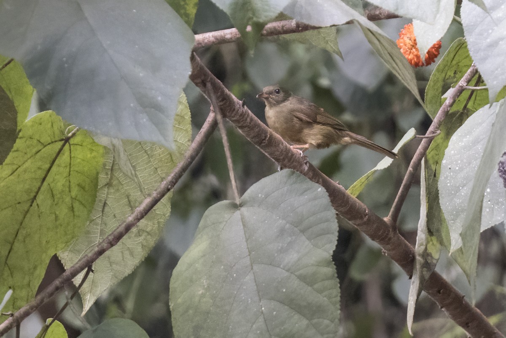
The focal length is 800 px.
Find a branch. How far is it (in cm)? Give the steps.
Location: (276, 28)
Edges: (195, 40), (396, 14)
Span in pixels = √((396 − 195)² + (40 − 14)²) = 203 px
Actual span ≈ 16.8 cm
Distance = focal length × actual span / span in pixels = 800 × 16.8 / 203 = 66.2 cm
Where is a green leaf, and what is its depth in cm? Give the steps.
Location: (447, 129)
Edges: (439, 241), (457, 40)
Span in pixels = √((457 − 439)² + (241 − 40)²) = 202 px
Actual span ≈ 18.3 cm
Distance = focal length × actual span / span in pixels = 800 × 18.3 / 202 = 72.5 cm
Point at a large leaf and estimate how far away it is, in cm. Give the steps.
Location: (122, 200)
Edges: (83, 309), (181, 94)
Span in pixels = √((181 − 83)² + (309 − 94)²) = 236 px
Actual span ≈ 19.9 cm
Distance = focal length × actual span / span in pixels = 800 × 19.9 / 236 = 67.5 cm
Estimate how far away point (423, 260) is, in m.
0.701
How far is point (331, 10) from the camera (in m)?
0.514
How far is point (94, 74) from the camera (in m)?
0.494
